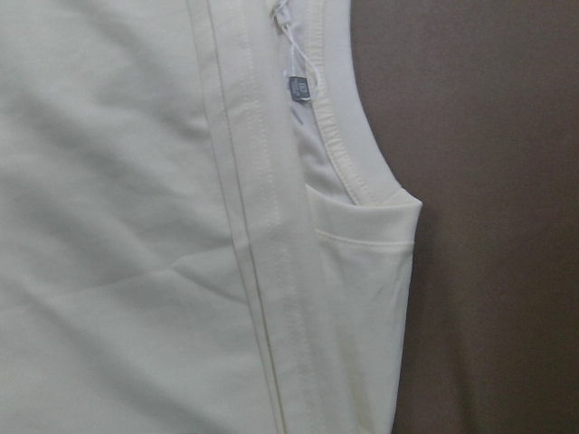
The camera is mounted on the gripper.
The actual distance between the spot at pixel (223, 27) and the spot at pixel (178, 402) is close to 21.8 centimeters.
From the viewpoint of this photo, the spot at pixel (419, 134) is 24.0 centimeters away.
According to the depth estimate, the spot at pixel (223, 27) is 25.2 centimeters from the camera.
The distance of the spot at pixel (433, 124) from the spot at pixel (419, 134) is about 1.0 centimeters.
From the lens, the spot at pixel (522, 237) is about 22.8 centimeters away.
